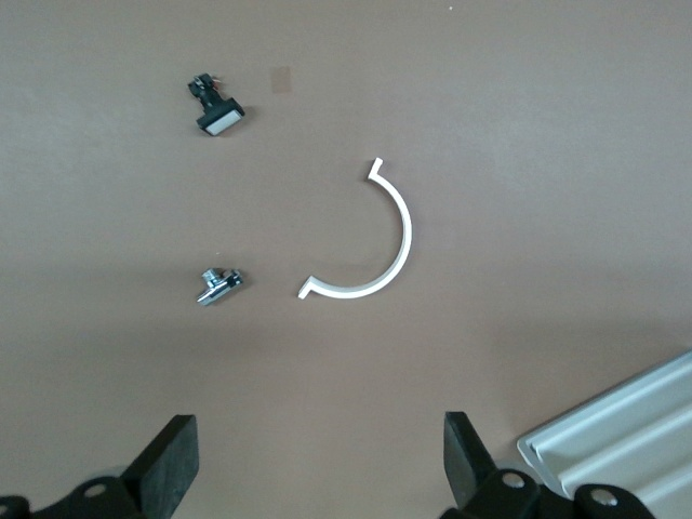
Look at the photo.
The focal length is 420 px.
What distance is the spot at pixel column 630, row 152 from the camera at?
51.7cm
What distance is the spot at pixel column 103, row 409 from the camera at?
55.5cm
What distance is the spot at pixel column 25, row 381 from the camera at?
54.5cm
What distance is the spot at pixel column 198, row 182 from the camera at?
50.9cm
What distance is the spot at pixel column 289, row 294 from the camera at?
53.6cm
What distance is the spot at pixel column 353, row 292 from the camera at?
52.1cm
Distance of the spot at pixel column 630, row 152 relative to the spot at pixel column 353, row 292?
38.7cm
